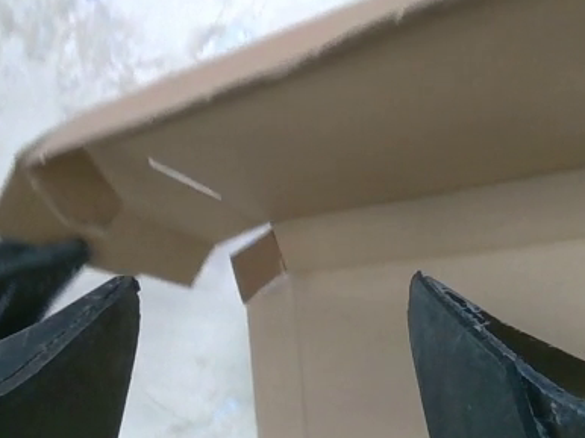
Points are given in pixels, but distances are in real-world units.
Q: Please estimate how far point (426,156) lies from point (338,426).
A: approximately 149 millimetres
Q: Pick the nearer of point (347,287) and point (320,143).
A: point (320,143)
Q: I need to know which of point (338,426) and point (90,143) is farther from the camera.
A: point (338,426)
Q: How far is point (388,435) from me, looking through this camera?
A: approximately 287 millimetres
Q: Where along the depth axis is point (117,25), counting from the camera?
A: approximately 435 millimetres
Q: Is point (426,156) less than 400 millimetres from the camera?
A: yes
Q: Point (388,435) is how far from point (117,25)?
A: approximately 337 millimetres
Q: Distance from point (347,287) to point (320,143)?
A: approximately 110 millimetres
